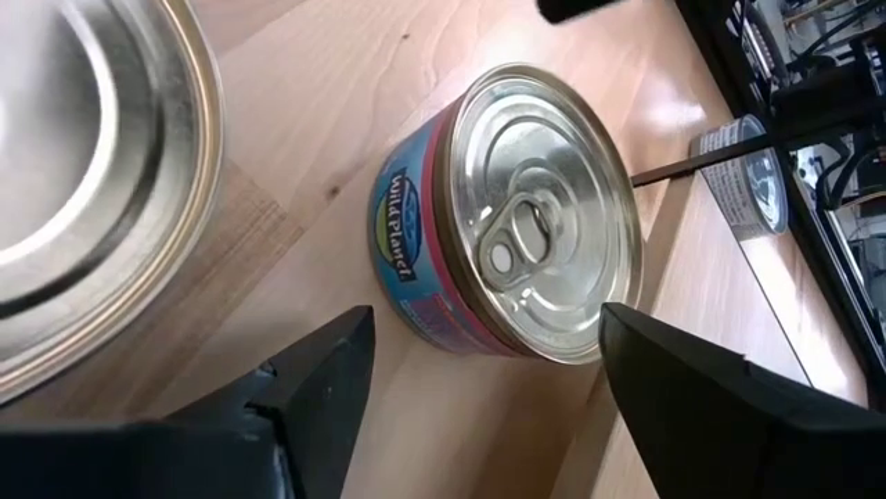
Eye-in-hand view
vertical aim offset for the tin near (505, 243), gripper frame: Up by 0.6in
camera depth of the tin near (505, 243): 4.8in
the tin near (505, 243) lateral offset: Right by 0.3in
